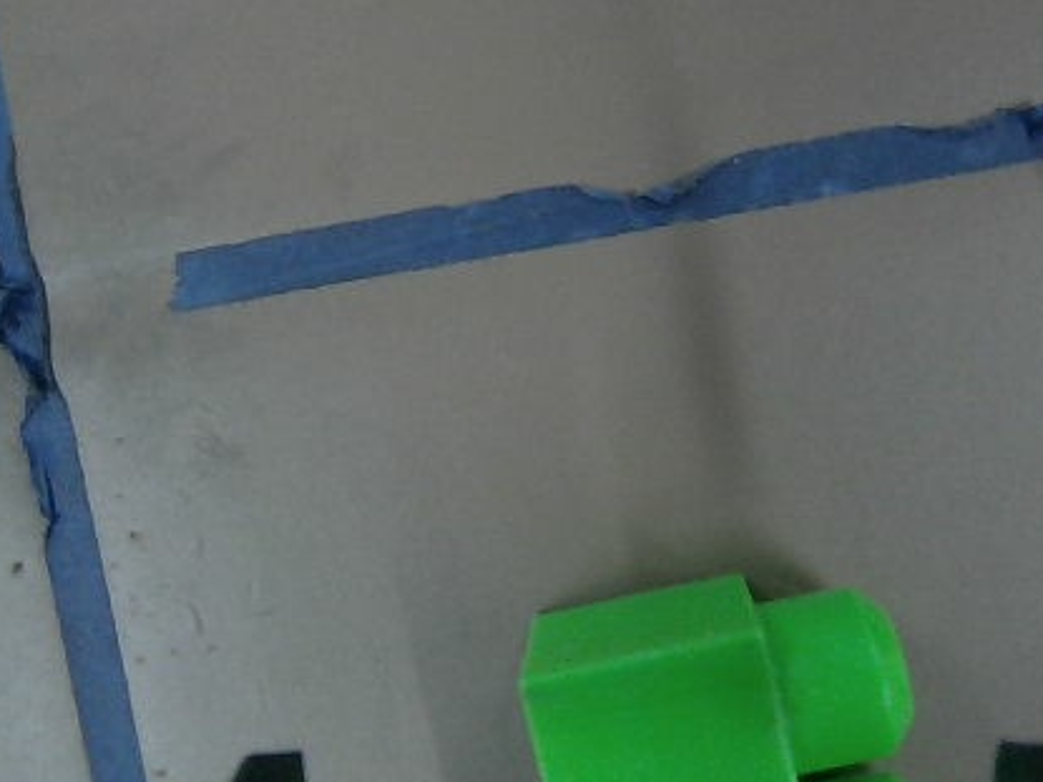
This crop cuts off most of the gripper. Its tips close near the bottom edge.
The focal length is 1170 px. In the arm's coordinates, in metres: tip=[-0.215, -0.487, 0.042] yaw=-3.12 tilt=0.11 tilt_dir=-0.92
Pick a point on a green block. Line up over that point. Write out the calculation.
Green block: pixel (689, 710)
Where the gripper would land: (643, 741)
Offset right in the image ≈ 0.006 m
Offset up in the image ≈ 0.005 m
Image right, in the arm's axes = (cos(yaw), sin(yaw)) = (cos(-3.12), sin(-3.12)) = (-1.000, -0.022)
Image up, in the arm's axes = (-sin(yaw), cos(yaw)) = (0.022, -1.000)
Move = offset right × image right + offset up × image up = 0.006 × (-1.000, -0.022) + 0.005 × (0.022, -1.000) = (-0.006, -0.005) m
Target = tip + move = (-0.215, -0.487) + (-0.006, -0.005) = (-0.221, -0.492) m
Length of the move = √((-0.006)² + (-0.005)²) = 0.008 m
Lined up before the move (within 0.02 m)? 0.008 < 0.02, so yes
